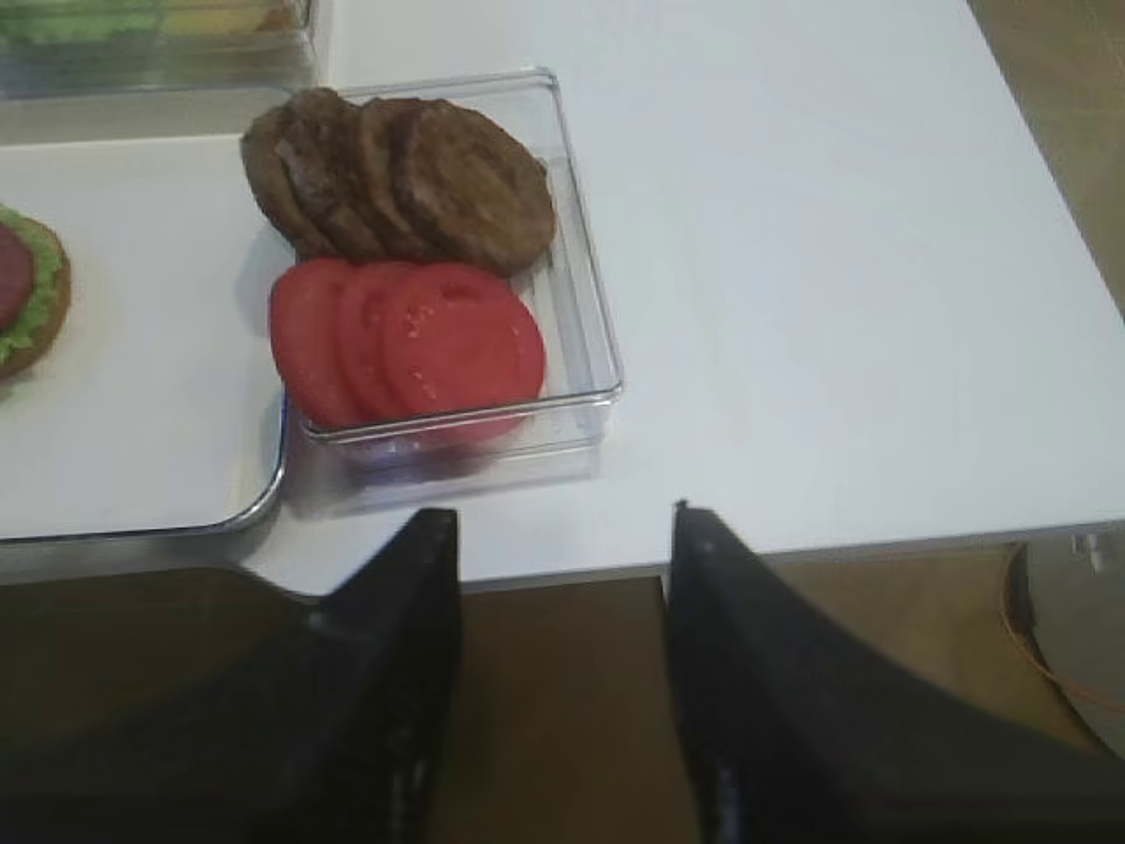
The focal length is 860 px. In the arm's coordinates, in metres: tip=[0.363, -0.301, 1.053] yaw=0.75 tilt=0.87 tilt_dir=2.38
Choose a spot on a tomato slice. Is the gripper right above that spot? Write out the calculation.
Tomato slice: pixel (306, 294)
Going straight down, the gripper lands at: (599, 748)
Offset right in the picture ≈ -0.116 m
Offset up in the picture ≈ 0.167 m
Picture right, in the arm's axes = (cos(yaw), sin(yaw)) = (cos(0.75), sin(0.75)) = (0.732, 0.682)
Picture up, in the arm's axes = (-sin(yaw), cos(yaw)) = (-0.682, 0.732)
Move = offset right · picture right + offset up · picture up = -0.116 · (0.732, 0.682) + 0.167 · (-0.682, 0.732) = (-0.199, 0.043) m
Target = tip + move = (0.363, -0.301) + (-0.199, 0.043) = (0.164, -0.258) m
Distance to move = √((-0.199)² + 0.043²) = 0.204 m
Lined up (within 0.02 m)? 0.204 ≥ 0.02, so no
